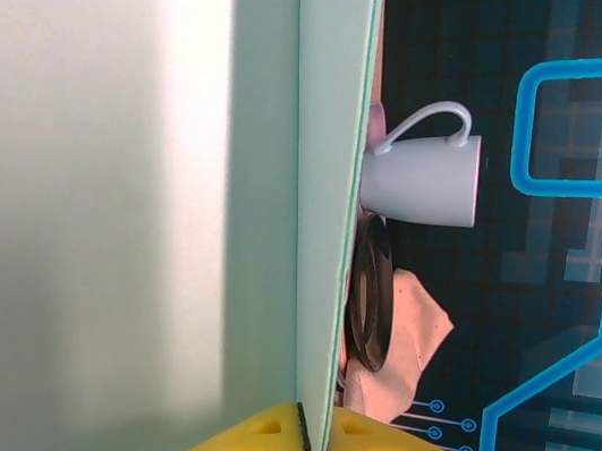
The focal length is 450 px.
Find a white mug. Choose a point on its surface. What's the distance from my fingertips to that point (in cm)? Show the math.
Where the fingertips would meet: at (315, 431), depth ≈ 9.3 cm
White mug: at (422, 181), depth ≈ 38.8 cm
Ahead = object depth - fingertip depth = 38.8 - 9.3 = 29.5 cm
Right of the fingertips ≈ 9.8 cm
Down from the fingertips ≈ -10.9 cm
Distance = sqrt(ahead^2 + right^2 + down^2) = sqrt(29.5^2 + 9.8^2 + (-10.9)^2) = 32.9 cm
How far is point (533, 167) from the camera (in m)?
0.46
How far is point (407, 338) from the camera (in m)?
0.50
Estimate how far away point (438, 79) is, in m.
0.47
